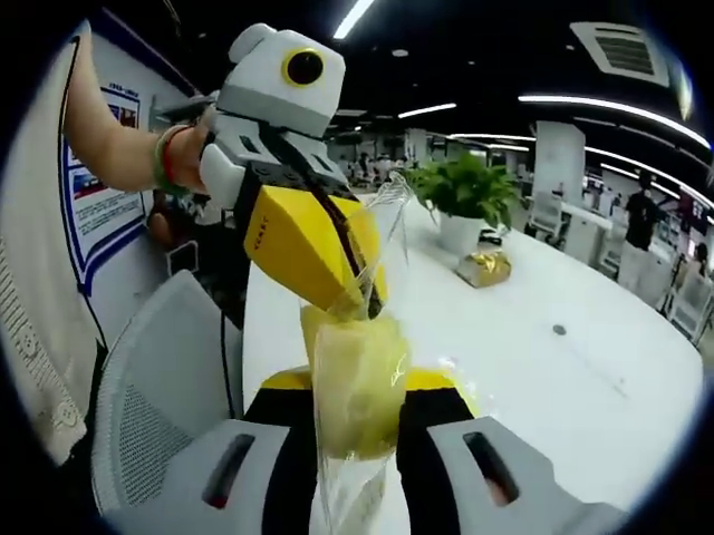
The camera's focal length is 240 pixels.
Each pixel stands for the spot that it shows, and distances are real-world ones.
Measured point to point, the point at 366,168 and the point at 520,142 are 3701 mm apart.
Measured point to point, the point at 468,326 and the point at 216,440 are 455 mm apart.
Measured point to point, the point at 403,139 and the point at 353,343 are 6066 mm apart.
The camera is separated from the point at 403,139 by 5168 mm.
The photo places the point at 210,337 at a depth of 308 mm.
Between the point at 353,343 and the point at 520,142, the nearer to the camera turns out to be the point at 353,343.
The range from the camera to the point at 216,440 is 45 mm.
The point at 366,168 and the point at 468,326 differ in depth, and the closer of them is the point at 468,326.
